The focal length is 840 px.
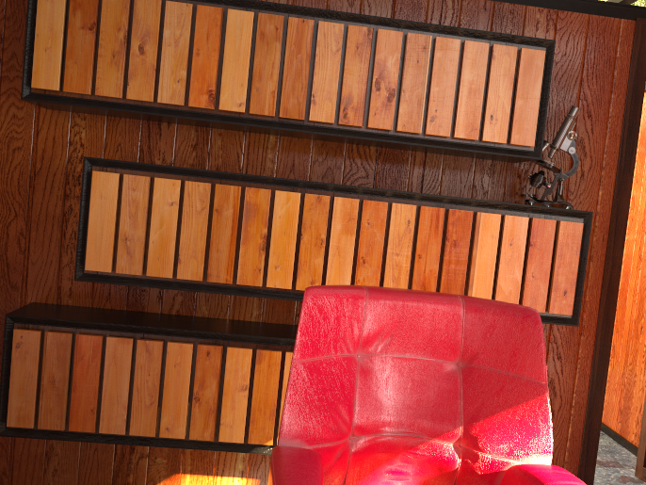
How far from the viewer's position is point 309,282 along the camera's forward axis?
8.82ft

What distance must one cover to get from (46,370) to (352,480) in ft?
3.92

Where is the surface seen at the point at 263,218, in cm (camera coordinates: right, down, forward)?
(-19, -8, 267)

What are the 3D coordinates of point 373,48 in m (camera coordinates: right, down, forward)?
(0.16, -0.62, 2.69)

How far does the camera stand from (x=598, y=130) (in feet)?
9.96

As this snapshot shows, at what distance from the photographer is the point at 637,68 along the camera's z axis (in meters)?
3.02

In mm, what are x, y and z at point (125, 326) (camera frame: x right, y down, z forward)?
(-625, 267, 2685)

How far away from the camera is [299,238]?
271 cm

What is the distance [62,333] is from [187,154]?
748mm

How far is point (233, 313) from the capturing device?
9.85 feet

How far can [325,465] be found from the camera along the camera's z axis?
5.99 ft

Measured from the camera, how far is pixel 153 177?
2.67 m

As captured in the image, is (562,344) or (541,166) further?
(562,344)

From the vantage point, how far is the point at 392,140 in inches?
106

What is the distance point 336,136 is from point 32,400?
1270mm

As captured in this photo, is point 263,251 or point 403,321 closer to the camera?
point 403,321

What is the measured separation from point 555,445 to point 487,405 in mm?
1380

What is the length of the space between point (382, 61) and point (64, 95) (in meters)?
0.99

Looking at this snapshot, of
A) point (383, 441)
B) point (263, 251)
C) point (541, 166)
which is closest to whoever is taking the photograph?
point (383, 441)

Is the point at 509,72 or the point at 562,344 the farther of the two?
the point at 562,344

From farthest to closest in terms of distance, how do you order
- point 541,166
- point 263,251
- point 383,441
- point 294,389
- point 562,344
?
point 562,344 > point 541,166 > point 263,251 > point 383,441 > point 294,389

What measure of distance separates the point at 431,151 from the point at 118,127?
1086 millimetres

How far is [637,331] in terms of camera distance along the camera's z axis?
172 inches
